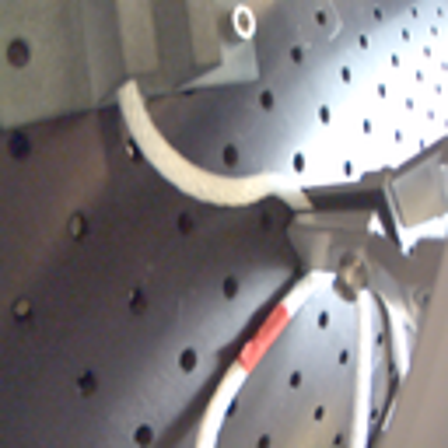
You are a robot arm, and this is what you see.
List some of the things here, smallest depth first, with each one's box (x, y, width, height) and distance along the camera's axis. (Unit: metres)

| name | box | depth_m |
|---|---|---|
| gray metal bracket | [0, 0, 259, 130] | 0.090 |
| white cable | [119, 80, 193, 130] | 0.107 |
| white cable | [196, 273, 136, 175] | 0.120 |
| red tape | [238, 304, 52, 70] | 0.136 |
| white rope | [196, 273, 136, 175] | 0.141 |

